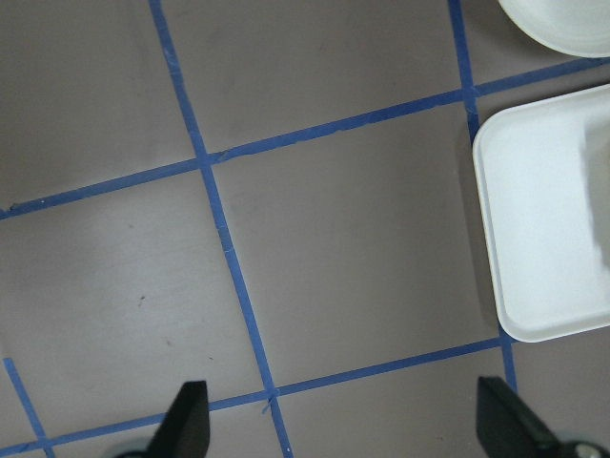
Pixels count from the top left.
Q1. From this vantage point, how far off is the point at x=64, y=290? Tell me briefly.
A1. Depth: 17 in.

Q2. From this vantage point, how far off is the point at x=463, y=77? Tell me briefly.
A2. Depth: 15 in.

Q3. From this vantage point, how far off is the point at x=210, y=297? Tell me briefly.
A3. Depth: 17 in.

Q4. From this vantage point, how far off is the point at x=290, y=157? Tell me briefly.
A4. Depth: 15 in.

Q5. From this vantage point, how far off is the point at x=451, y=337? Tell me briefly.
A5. Depth: 17 in.

